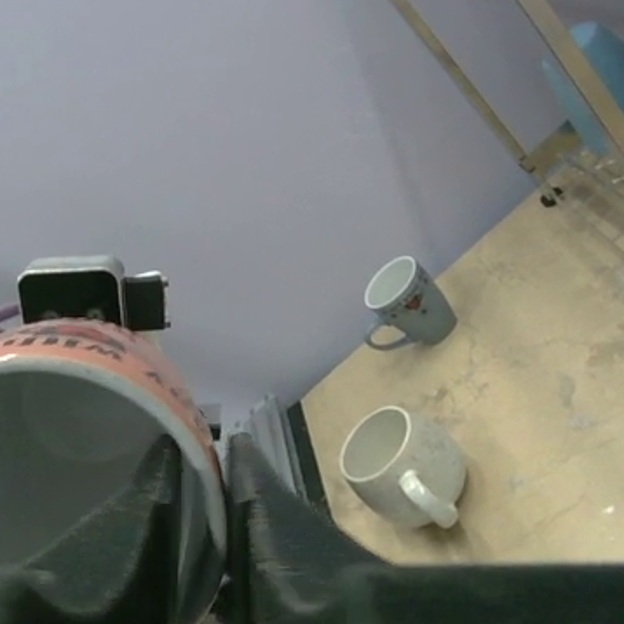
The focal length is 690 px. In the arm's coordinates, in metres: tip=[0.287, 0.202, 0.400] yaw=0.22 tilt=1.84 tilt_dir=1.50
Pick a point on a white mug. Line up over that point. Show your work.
White mug: pixel (403, 466)
Spot straight below the gripper: (205, 442)
Error right in the image ≈ -0.076 m (measured parallel to the ground, though from here the point appears right of the landing spot)
Error up in the image ≈ 0.335 m (measured parallel to the ground, though from here the point appears below the landing spot)
Image right, in the arm's axes = (cos(yaw), sin(yaw)) = (cos(0.22), sin(0.22)) = (0.976, 0.218)
Image up, in the arm's axes = (-sin(yaw), cos(yaw)) = (-0.218, 0.976)
Move = error right × image right + error up × image up = -0.076 × (0.976, 0.218) + 0.335 × (-0.218, 0.976) = (-0.147, 0.310) m
Target = tip + move = (0.287, 0.202) + (-0.147, 0.310) = (0.140, 0.512) m
Distance to move = √((-0.147)² + 0.310²) = 0.343 m
Lined up already (within 0.02 m)? 0.343 ≥ 0.02, so no
